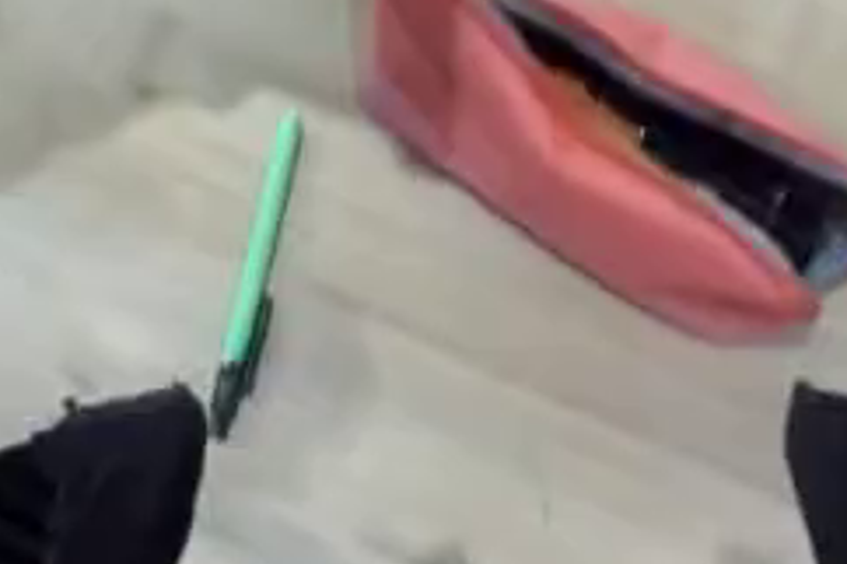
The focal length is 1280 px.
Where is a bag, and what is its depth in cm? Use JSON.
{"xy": [624, 148], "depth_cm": 49.0}
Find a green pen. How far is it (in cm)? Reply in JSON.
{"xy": [250, 306], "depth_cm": 54.1}
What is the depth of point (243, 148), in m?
0.56
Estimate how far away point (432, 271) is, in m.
0.56
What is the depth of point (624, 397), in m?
0.55
